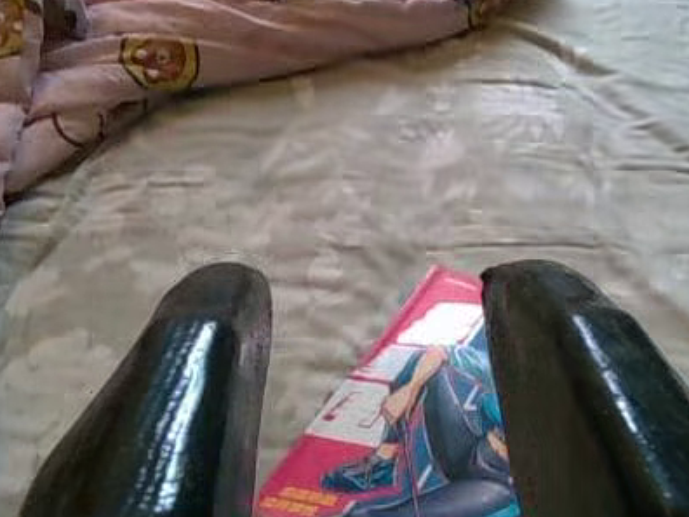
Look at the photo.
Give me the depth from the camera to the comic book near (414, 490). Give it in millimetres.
366 mm
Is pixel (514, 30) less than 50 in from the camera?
yes
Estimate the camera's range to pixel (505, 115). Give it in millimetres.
619 mm
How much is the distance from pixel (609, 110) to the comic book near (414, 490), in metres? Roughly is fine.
0.40 m
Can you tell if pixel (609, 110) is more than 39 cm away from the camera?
yes
